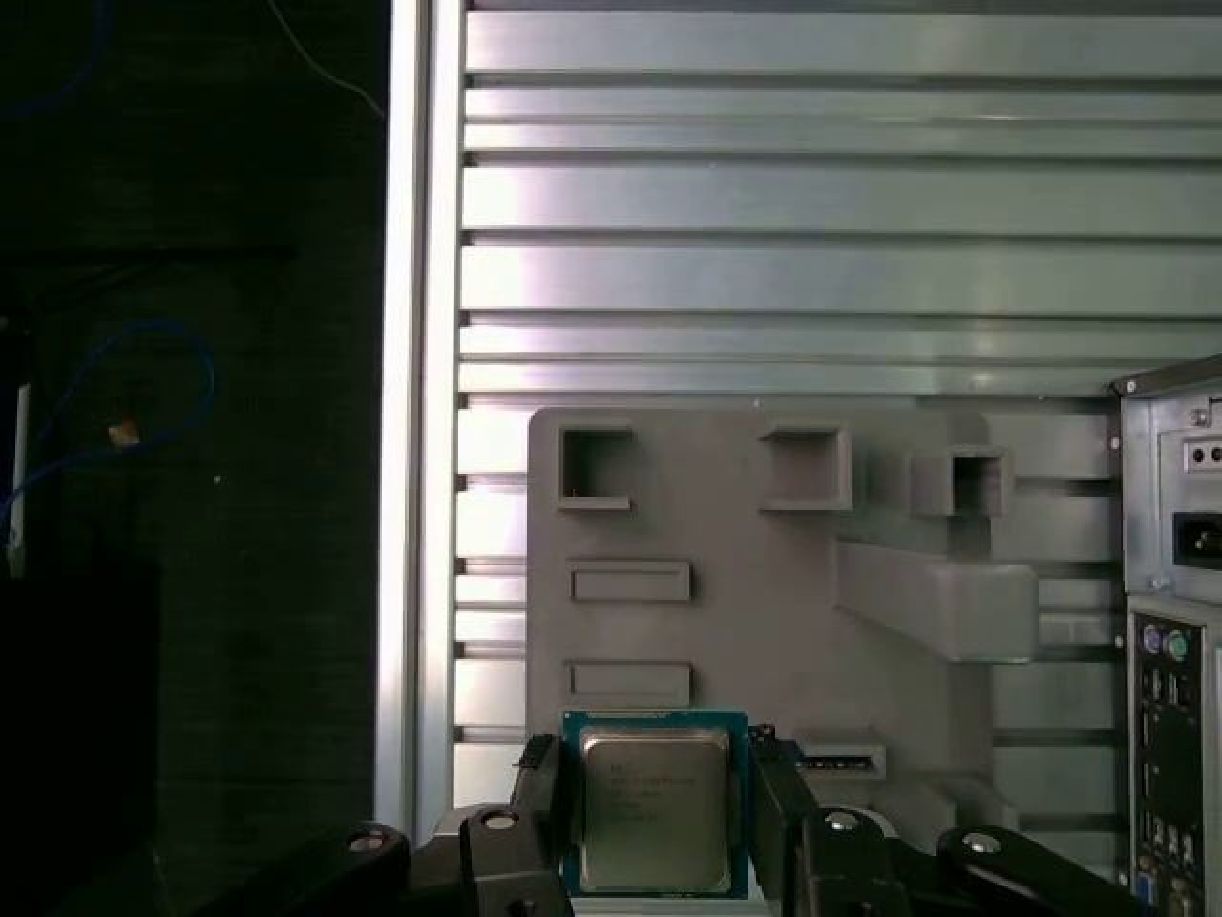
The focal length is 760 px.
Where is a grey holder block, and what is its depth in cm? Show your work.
Location: (974, 612)
Edge pixels: (930, 648), (942, 559)
Size in the image = sqrt((942 - 930)^2 + (648 - 559)^2) = 90 px
Actual size ≈ 2.7 cm
Depth = focal length * actual size / size in the image = 760 * 2.7 / 90 = 22.8 cm
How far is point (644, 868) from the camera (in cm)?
14.5
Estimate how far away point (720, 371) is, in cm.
36.6
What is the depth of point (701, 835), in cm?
14.6
